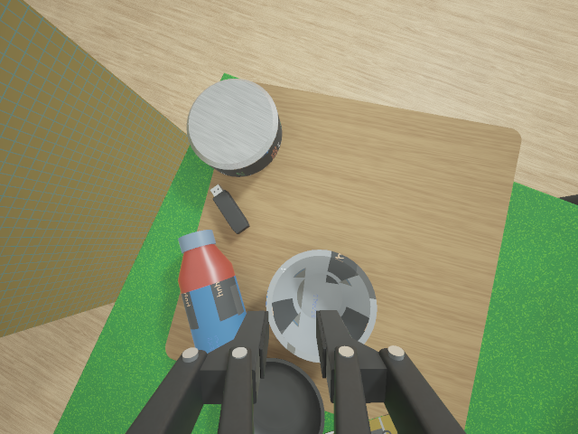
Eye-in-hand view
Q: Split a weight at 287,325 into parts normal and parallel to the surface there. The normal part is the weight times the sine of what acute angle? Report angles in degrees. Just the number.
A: 29
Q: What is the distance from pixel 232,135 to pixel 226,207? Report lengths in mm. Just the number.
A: 67
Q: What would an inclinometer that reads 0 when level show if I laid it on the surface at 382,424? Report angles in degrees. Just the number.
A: 0
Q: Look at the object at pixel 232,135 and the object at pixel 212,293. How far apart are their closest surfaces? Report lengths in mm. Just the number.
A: 54
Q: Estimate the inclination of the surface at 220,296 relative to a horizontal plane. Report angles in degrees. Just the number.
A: 40
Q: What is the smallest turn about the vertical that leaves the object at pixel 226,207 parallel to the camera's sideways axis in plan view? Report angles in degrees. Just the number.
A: 55
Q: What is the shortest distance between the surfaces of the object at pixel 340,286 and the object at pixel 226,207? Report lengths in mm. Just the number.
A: 57
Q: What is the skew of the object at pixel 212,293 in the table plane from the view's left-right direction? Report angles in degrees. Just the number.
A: 72
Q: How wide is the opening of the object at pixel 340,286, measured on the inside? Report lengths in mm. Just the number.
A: 77
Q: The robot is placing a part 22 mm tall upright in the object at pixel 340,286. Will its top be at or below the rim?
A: Yes
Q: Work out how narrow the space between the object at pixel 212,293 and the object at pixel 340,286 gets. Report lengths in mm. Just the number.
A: 25
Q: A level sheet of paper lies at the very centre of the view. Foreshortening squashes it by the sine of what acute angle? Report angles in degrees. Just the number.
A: 82
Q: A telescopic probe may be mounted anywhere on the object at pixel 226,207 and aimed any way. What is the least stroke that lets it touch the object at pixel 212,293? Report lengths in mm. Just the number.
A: 16
